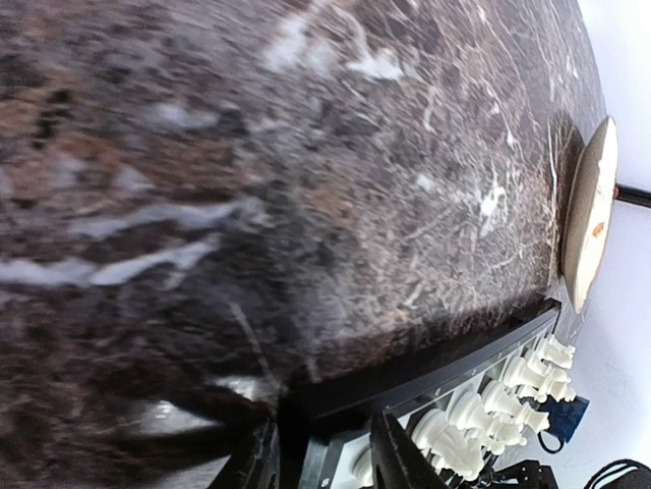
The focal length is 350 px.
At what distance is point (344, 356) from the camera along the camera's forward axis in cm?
10.7

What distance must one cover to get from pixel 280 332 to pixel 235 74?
63 mm

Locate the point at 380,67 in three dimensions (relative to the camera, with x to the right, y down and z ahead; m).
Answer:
(0.018, -0.049, 0.087)

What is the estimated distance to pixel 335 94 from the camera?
0.264 feet

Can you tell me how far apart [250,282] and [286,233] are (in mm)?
14

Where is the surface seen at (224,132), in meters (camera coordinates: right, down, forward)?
(-0.019, -0.023, 0.067)

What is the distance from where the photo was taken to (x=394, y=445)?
74 mm

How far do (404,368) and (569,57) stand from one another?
0.862 ft

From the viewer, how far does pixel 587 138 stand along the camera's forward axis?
266 mm

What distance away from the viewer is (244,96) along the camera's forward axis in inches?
2.65

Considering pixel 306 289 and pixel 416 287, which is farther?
pixel 416 287

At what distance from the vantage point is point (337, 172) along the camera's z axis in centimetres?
8.7

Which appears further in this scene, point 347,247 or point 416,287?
point 416,287

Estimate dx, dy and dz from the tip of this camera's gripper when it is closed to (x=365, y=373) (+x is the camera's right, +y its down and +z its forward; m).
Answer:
(0.014, -0.010, 0.021)

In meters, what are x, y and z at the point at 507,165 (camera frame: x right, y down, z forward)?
(0.092, -0.038, 0.148)

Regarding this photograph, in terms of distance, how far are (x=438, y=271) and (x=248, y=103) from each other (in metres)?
0.095

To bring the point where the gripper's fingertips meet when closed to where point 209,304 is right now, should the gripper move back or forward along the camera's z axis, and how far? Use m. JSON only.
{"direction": "back", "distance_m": 0.018}

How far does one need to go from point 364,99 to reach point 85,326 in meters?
0.085

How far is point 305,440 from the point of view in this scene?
0.284ft

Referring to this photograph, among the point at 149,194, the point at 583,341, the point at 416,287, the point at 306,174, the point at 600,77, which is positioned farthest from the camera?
the point at 583,341

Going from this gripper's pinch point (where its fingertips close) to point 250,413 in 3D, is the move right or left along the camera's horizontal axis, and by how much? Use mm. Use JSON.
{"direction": "left", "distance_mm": 21}

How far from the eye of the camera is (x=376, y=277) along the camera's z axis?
107 mm

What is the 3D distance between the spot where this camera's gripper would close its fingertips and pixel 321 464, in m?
0.011

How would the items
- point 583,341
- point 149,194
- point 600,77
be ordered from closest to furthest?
point 149,194 → point 600,77 → point 583,341

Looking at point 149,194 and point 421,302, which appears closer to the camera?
point 149,194

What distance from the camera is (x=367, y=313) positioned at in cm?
10.8

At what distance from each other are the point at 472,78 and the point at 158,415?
0.150m
